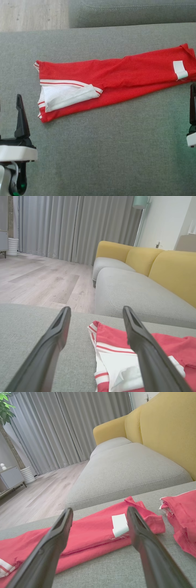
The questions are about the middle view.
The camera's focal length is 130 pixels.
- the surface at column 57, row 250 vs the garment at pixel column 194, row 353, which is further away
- the surface at column 57, row 250
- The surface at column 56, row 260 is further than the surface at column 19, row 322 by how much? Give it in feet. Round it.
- approx. 10 ft
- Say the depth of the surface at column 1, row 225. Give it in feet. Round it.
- approx. 9 ft
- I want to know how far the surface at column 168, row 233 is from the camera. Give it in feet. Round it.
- approx. 6 ft
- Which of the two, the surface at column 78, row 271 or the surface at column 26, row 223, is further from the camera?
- the surface at column 26, row 223
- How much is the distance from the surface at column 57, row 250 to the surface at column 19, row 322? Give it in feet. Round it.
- approx. 11 ft
